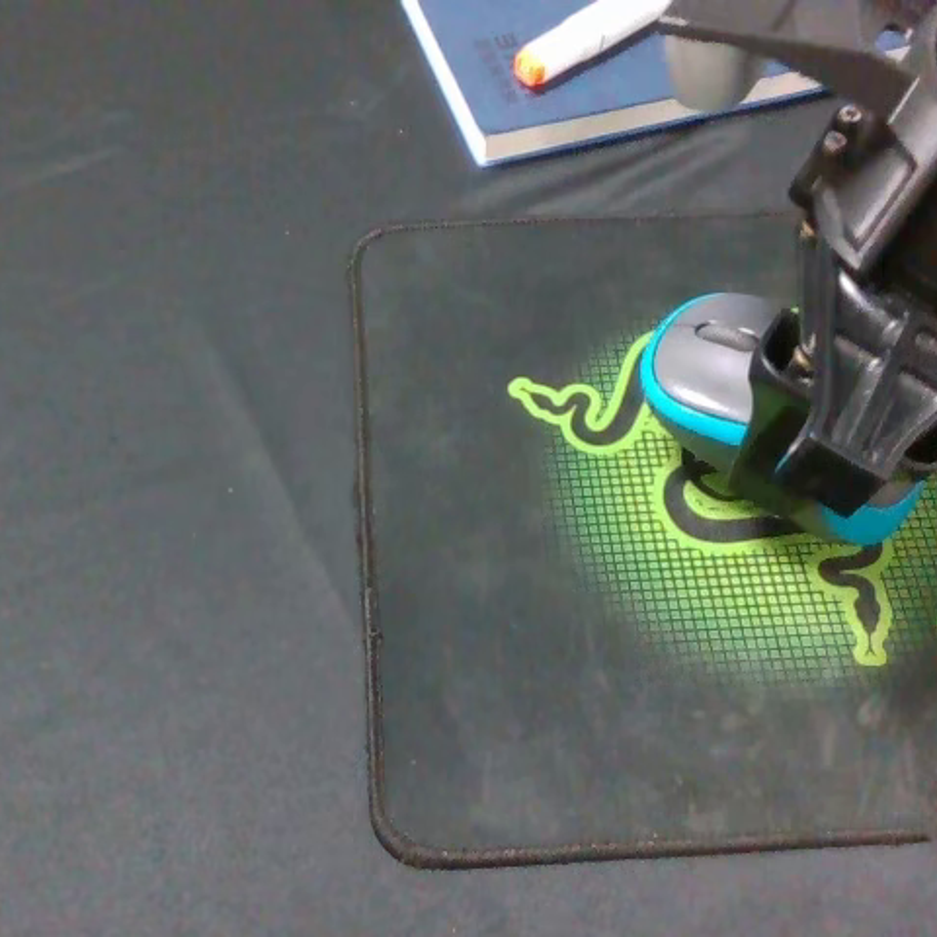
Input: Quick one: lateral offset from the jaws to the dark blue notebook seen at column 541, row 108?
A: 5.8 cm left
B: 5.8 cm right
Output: B: 5.8 cm right
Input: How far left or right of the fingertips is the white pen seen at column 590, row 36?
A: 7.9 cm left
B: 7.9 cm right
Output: B: 7.9 cm right
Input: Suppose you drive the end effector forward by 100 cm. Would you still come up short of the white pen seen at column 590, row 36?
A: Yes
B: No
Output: B: No
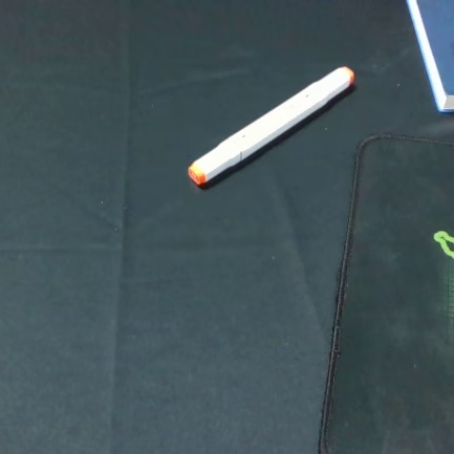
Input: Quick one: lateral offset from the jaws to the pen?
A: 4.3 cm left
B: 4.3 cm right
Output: B: 4.3 cm right
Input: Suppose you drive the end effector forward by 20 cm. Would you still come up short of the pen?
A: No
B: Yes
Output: B: Yes
